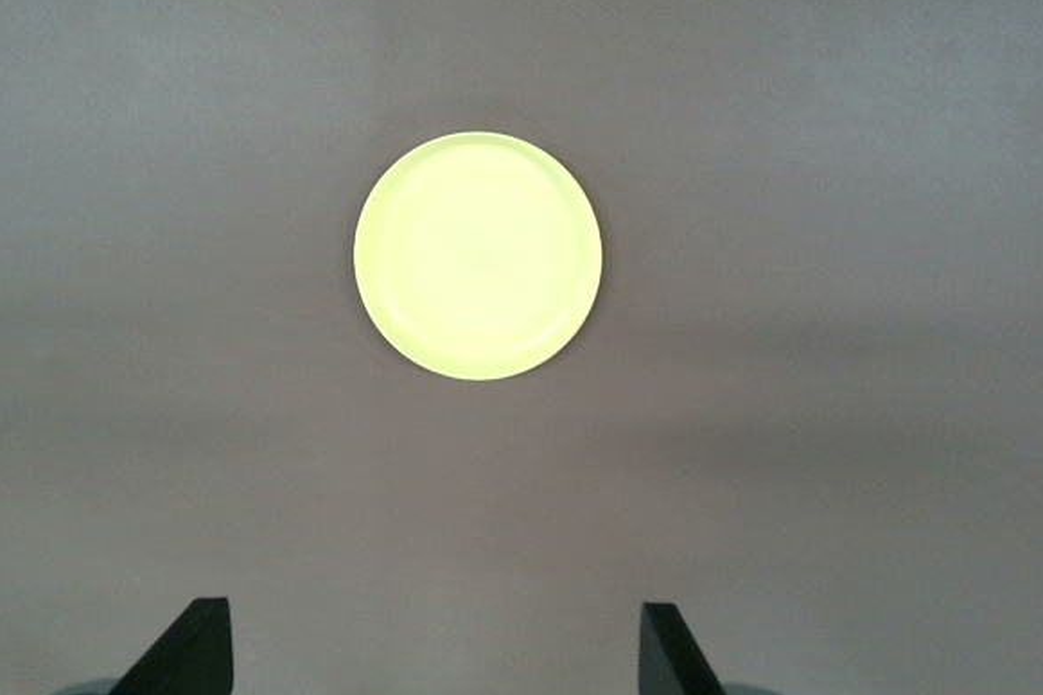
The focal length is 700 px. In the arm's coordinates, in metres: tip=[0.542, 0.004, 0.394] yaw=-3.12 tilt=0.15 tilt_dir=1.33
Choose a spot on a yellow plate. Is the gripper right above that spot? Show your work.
Yellow plate: pixel (478, 237)
Going straight down, the gripper lands at: (489, 315)
Gap right in the image ≈ -0.008 m
Gap up in the image ≈ 0.060 m
Image right, in the arm's axes = (cos(yaw), sin(yaw)) = (cos(-3.12), sin(-3.12)) = (-1.000, -0.022)
Image up, in the arm's axes = (-sin(yaw), cos(yaw)) = (0.022, -1.000)
Move = gap right * image right + gap up * image up = -0.008 * (-1.000, -0.022) + 0.060 * (0.022, -1.000) = (0.009, -0.060) m
New position = tip + move = (0.542, 0.004) + (0.009, -0.060) = (0.551, -0.056) m
Distance to move = sqrt(0.009^2 + (-0.060)^2) = 0.061 m
Lined up (within 0.02 m)? 0.061 >= 0.02, so no
